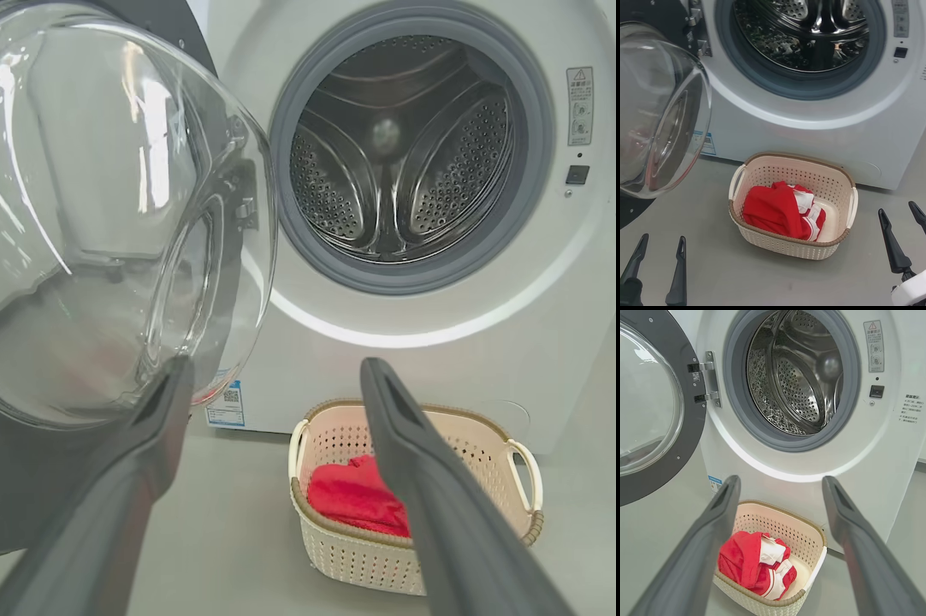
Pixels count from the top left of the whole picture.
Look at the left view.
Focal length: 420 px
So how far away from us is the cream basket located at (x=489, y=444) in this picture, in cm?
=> 58.1
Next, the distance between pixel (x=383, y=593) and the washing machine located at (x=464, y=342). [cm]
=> 32.8
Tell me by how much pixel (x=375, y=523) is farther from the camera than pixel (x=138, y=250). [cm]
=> 21.4
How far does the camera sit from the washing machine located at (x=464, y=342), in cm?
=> 58.3
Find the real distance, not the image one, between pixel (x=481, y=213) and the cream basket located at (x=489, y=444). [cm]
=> 30.6
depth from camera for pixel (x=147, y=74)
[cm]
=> 24.8
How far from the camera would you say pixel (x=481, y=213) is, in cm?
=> 53.6
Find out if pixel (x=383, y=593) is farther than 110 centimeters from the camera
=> No
